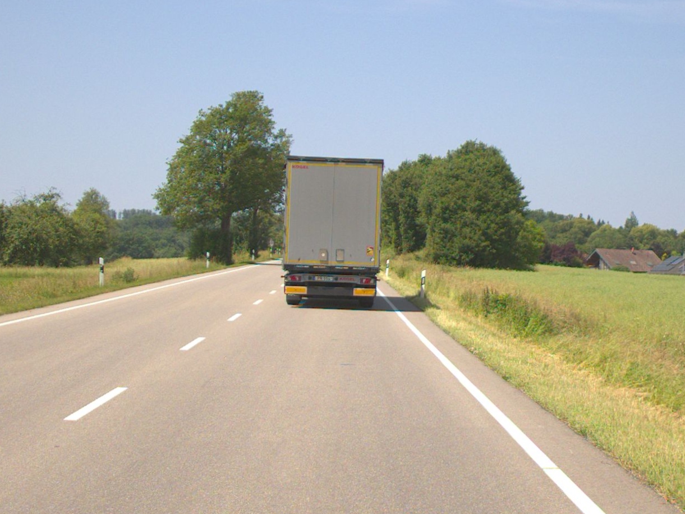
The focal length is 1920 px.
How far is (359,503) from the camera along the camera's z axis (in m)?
11.7

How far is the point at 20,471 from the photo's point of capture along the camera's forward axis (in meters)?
13.1

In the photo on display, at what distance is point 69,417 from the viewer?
17080mm

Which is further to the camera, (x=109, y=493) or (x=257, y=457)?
(x=257, y=457)

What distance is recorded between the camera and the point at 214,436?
15.6m

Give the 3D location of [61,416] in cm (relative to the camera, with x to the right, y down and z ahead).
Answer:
(-249, 141, 1709)

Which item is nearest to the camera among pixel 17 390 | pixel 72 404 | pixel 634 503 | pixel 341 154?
pixel 634 503

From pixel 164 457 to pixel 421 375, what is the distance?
9.79 metres

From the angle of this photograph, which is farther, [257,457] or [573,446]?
[573,446]

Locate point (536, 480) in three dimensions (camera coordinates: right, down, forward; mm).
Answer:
(1309, 1502, 12982)

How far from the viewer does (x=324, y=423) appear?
17011mm

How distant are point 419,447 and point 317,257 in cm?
3455

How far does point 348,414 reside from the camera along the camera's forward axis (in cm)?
1789

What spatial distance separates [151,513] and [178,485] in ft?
4.53

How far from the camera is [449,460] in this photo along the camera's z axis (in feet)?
46.1

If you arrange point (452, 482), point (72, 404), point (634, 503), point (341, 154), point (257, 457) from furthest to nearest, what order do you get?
point (341, 154), point (72, 404), point (257, 457), point (452, 482), point (634, 503)

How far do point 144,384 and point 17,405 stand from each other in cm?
322

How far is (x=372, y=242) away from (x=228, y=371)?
85.6 feet

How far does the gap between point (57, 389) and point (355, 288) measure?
30.1 m

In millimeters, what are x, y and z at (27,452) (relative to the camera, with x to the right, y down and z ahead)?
(-2322, 1431, 14206)

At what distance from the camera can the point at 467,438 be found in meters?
15.9

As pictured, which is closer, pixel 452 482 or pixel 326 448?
pixel 452 482

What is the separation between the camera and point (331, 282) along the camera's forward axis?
50729mm
